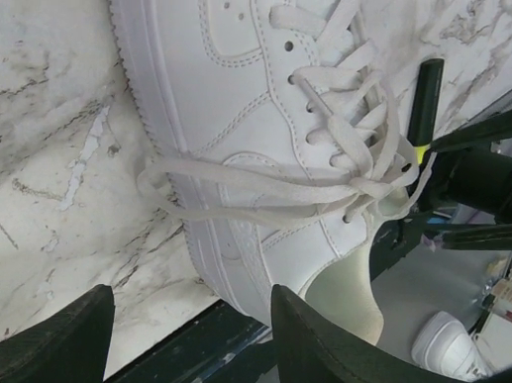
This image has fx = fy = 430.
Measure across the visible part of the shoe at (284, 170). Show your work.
True size ≈ 13.9 cm
Endpoints: (145, 170), (418, 170)
Size in the image = 418 − 145 = 273 px
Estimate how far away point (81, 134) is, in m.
0.206
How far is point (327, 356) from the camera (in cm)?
8.5
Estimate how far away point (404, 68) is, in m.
0.351
